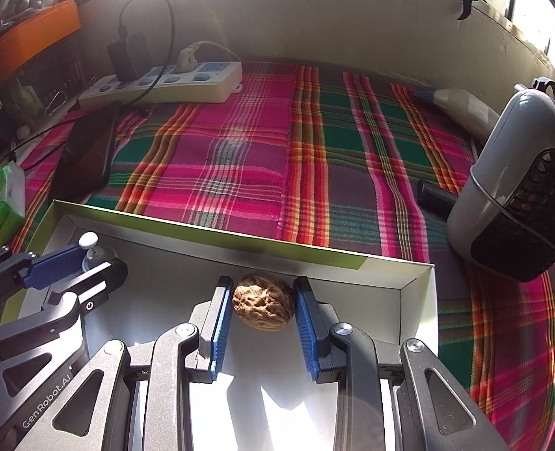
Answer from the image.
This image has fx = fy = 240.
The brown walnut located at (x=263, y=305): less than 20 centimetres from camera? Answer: yes
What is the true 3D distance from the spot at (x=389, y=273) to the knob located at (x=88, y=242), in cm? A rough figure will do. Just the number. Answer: 16
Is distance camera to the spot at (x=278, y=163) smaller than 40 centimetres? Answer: yes
